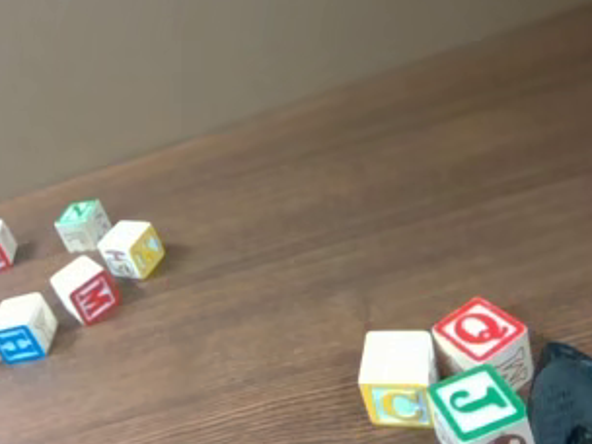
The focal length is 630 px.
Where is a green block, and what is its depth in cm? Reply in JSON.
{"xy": [476, 402], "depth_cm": 25.0}
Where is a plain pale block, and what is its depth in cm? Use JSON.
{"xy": [398, 374], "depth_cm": 27.4}
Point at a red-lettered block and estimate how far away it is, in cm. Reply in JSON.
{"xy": [480, 335], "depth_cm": 27.8}
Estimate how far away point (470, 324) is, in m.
0.285
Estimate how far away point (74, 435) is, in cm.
34.3
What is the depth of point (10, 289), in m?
0.495
